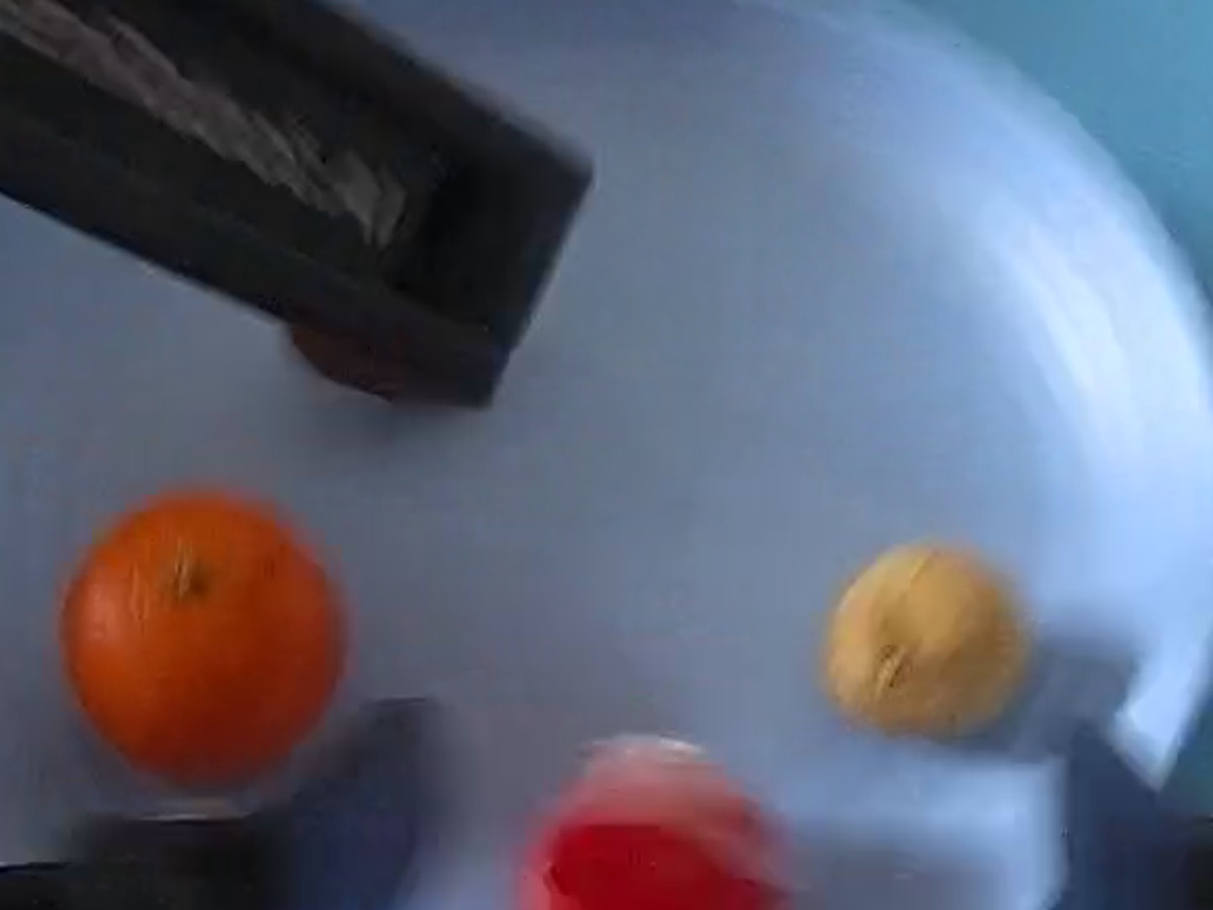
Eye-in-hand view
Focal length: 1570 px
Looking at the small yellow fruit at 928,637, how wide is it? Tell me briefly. I'd say 2.7 cm.
